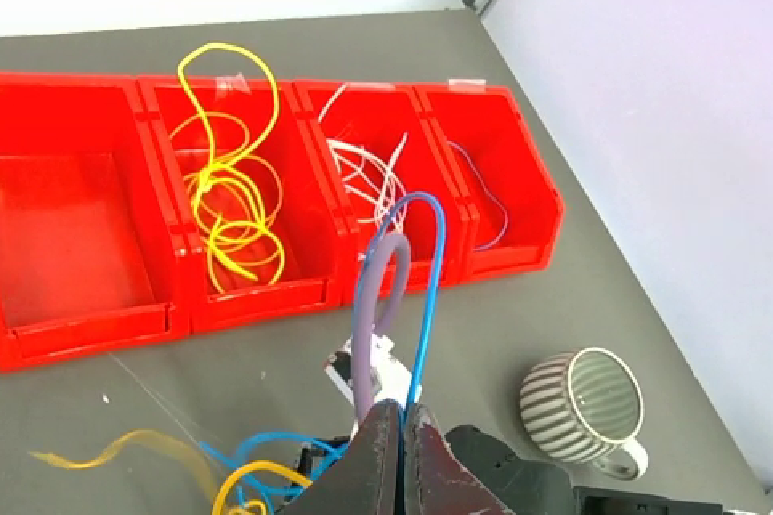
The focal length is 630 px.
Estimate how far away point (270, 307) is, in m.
0.47
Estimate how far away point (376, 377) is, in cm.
36.5
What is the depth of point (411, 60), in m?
0.70
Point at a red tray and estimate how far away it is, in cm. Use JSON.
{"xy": [66, 217], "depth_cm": 45.6}
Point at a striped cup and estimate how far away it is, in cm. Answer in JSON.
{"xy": [579, 398], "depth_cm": 57.5}
